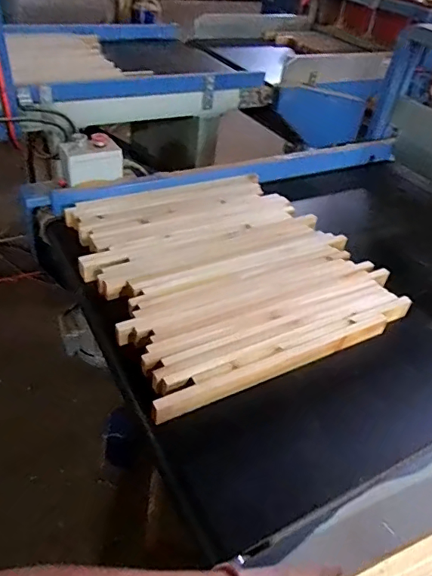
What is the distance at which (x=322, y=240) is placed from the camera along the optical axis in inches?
40.67

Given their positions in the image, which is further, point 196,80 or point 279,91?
point 279,91

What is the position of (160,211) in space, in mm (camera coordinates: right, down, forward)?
(-127, -175, 1057)

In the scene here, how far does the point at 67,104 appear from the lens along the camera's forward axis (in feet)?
5.39

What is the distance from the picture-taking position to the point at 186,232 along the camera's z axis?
1.01m

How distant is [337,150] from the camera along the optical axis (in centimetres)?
142.0

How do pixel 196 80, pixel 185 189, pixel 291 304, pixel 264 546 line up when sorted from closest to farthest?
pixel 264 546 < pixel 291 304 < pixel 185 189 < pixel 196 80

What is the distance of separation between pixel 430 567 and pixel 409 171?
1226mm

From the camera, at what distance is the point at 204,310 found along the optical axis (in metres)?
0.83

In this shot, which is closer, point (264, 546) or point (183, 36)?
point (264, 546)

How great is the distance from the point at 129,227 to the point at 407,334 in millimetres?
606

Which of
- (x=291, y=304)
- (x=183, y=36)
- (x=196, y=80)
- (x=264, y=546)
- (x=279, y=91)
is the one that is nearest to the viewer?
(x=264, y=546)

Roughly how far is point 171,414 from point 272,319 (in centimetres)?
25.1

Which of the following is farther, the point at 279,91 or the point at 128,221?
the point at 279,91

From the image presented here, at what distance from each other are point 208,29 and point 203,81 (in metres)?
1.01

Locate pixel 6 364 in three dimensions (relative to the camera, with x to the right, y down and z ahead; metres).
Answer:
(-0.829, 0.303, 1.832)

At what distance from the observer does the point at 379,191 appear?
4.617ft

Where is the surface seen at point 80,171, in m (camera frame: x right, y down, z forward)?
(-0.308, -0.265, 1.054)

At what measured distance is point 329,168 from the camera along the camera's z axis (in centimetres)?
138.3

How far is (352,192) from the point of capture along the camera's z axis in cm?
128.3

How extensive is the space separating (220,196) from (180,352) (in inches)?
20.11

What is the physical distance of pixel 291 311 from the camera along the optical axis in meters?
0.84

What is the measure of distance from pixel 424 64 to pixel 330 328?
206.1 centimetres
